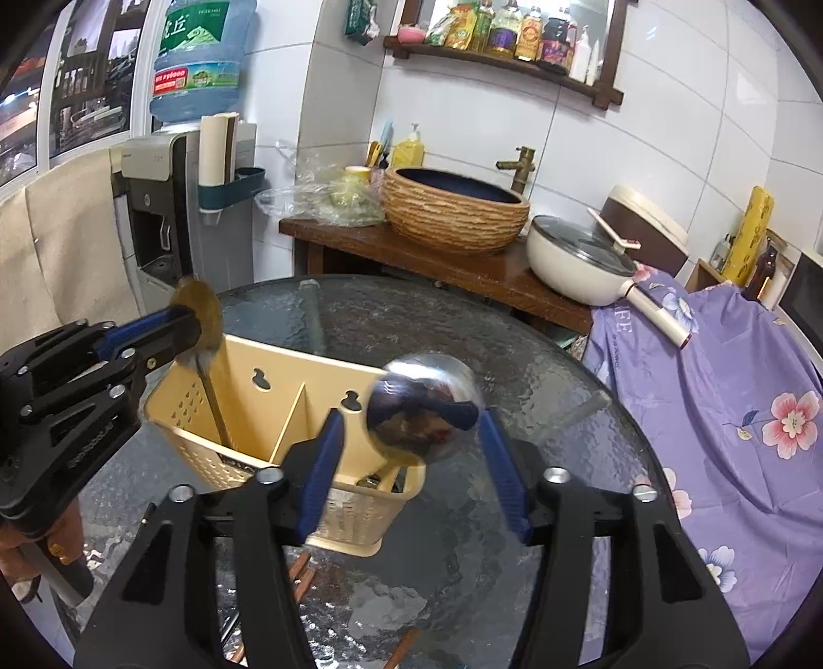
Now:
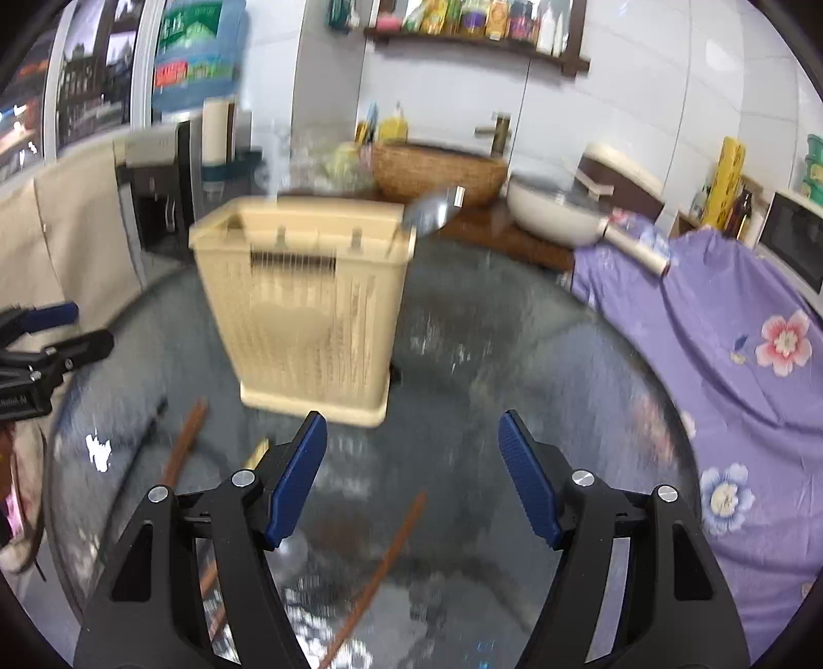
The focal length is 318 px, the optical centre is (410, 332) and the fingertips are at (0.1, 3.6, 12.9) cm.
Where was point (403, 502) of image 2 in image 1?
[394, 632]
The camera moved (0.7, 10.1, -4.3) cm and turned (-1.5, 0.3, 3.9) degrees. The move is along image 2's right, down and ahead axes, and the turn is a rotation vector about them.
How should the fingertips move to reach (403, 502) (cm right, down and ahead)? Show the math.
Match in image 1: (394, 632)
Lens distortion: too large to triangulate
Estimated depth ≈ 21.0 cm
Right of the camera ≈ -0.6 cm
Down from the camera ≈ 12.6 cm
From the fingertips = (right, down, depth) - fingertips = (-0.6, 12.6, 21.0) - (0.1, 3.6, 12.9) = (-0.7, 9.0, 8.1) cm
Is that point where the fingertips would close? no
